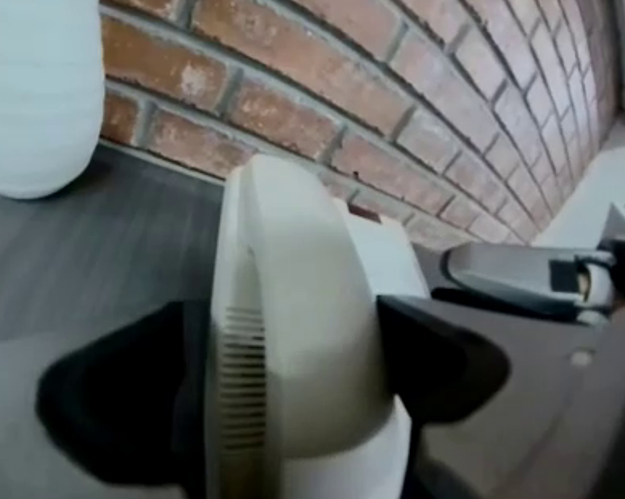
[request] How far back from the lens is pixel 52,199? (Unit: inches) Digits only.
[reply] 4.1
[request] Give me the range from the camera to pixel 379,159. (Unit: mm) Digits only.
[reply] 284
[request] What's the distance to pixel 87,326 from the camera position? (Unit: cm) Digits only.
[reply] 8.9
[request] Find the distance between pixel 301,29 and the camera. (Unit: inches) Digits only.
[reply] 6.0
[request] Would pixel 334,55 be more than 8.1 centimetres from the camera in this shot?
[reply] Yes
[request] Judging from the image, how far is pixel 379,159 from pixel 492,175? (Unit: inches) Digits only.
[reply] 10.3
